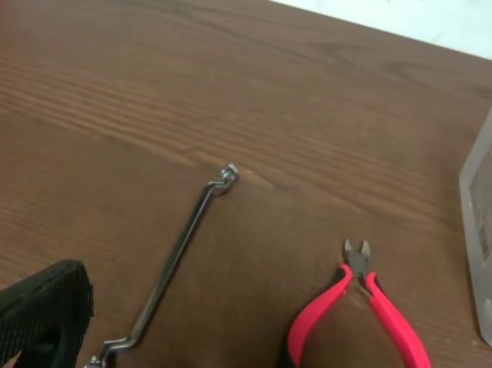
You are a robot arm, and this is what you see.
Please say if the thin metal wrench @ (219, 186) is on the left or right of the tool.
left
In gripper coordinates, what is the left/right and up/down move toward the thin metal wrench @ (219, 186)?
0.059 m left, then 0.099 m down
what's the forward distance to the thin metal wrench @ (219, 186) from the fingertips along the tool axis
0.196 m
